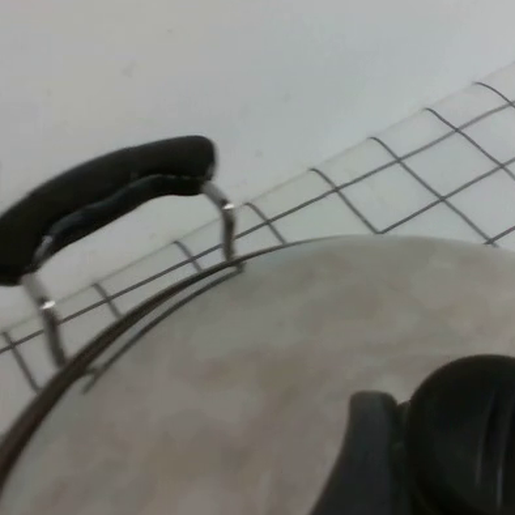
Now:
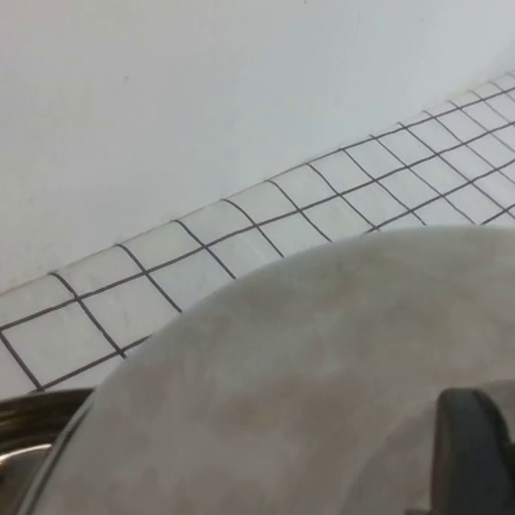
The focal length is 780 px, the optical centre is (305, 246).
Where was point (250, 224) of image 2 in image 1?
[507, 104]
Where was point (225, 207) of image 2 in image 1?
[478, 90]
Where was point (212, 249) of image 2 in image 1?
[465, 131]
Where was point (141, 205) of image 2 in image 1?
[389, 94]
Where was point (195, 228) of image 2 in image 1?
[445, 113]
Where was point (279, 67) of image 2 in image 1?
out of view
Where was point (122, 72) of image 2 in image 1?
out of view
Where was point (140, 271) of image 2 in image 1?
[393, 159]
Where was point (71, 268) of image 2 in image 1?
[329, 163]
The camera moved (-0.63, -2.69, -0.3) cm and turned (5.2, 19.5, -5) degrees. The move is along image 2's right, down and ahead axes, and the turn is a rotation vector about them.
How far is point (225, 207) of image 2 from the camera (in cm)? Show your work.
Same point in image 1: (478, 90)
Lens distortion: small
Corrected for the turn = (478, 90) rotated by (-5.2, -19.5, 5) degrees = (218, 169)
Shift in y = 169 - 207 = -38 px
Pixels from centre = 169 - 246 = -77 px
Depth = (focal length * move down - pixels from centre * move ahead) / shift = (780 * (-2.69) - (-77) * (-0.3)) / (-38) = (-2098.2 - 23.1) / (-38) = -2121.3 / (-38) = 55.8 cm
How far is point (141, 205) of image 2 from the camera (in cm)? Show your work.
Same point in image 1: (389, 94)
Lens distortion: small
Corrected for the turn = (389, 94) rotated by (-5.2, -19.5, 5) degrees = (131, 161)
Shift in y = 161 - 205 = -44 px
Pixels from centre = 161 - 246 = -85 px
Depth = (focal length * move down - pixels from centre * move ahead) / shift = (780 * (-2.69) - (-85) * (-0.3)) / (-44) = (-2098.2 - 25.5) / (-44) = -2123.7 / (-44) = 48.3 cm
